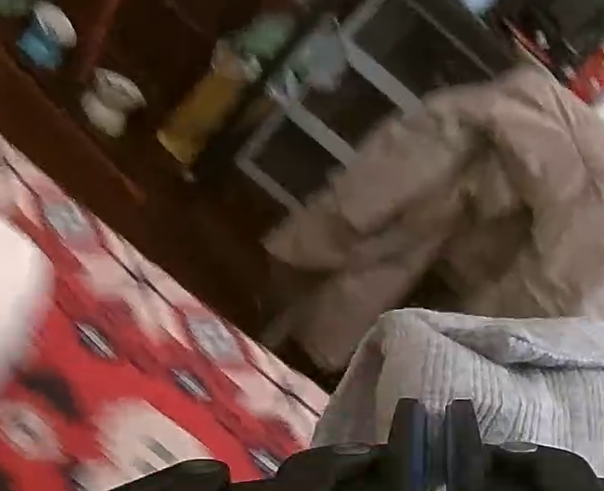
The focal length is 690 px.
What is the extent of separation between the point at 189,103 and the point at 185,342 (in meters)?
1.258

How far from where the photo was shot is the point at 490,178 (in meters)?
0.985

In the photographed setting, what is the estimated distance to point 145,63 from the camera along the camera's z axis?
5.345ft

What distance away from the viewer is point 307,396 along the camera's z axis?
50.2 cm

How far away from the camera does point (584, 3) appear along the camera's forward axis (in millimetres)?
1630

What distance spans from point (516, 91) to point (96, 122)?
1007mm

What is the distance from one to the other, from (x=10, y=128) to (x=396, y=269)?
0.871m

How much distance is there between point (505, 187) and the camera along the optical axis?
3.194ft

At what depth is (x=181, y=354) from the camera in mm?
447

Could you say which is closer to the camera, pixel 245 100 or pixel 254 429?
pixel 254 429

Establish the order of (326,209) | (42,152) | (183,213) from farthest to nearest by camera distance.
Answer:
1. (183,213)
2. (42,152)
3. (326,209)

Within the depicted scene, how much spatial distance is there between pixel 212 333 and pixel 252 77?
3.746 ft

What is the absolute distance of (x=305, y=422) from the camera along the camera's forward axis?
0.477 meters

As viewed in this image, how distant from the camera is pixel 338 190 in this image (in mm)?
1052

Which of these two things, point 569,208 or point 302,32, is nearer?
point 569,208

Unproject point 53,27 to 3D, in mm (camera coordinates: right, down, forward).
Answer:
(-631, -526, 1569)

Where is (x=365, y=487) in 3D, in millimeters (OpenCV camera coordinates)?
(8, 36, 97)

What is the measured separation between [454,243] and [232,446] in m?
0.750

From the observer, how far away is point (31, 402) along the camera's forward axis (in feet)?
1.118

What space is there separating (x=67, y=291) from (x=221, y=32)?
1.270 m

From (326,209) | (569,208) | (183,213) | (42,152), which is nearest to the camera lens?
(569,208)

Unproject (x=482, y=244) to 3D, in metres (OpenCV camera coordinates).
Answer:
(0.282, -0.002, 1.053)

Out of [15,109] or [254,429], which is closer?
[254,429]
